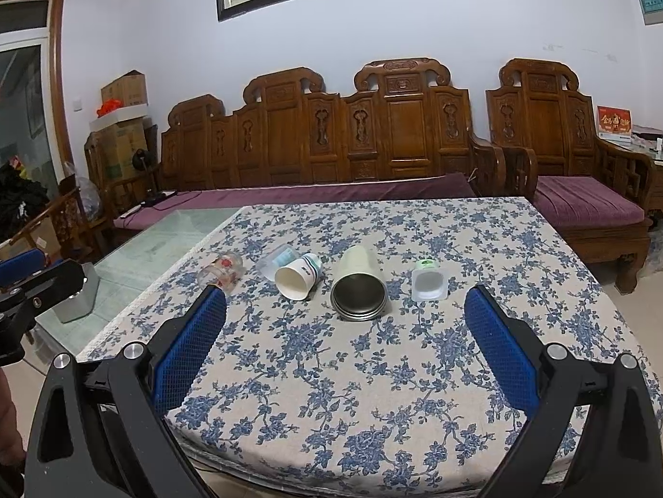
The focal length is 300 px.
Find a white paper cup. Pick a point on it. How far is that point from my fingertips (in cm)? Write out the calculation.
Where the fingertips would meet: pixel (348, 288), depth: about 12.9 cm
White paper cup: pixel (294, 280), depth: about 51.9 cm
Forward = object depth - fingertip depth = 51.9 - 12.9 = 39.0 cm
Right of the fingertips: about -9.3 cm
Down from the fingertips: about 9.8 cm
Total distance = sqrt(forward^2 + right^2 + down^2) = sqrt(39.0^2 + (-9.3)^2 + 9.8^2) = 41.3 cm
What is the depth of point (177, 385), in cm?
6.7
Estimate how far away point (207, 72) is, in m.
1.728
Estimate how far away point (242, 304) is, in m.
0.525
